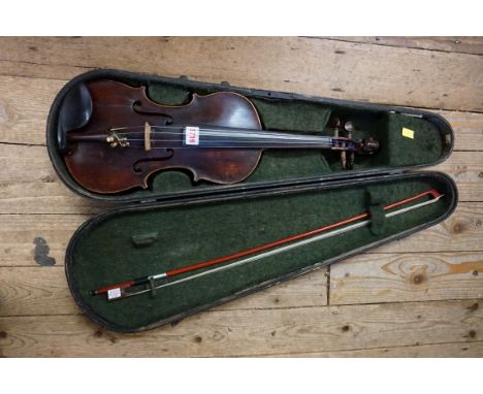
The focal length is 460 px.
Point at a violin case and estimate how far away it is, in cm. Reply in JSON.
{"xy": [248, 203], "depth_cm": 87.9}
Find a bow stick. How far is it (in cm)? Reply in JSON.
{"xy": [256, 251], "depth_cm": 88.0}
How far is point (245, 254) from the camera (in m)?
0.876
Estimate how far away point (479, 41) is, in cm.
100.9
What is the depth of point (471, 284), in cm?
102.4
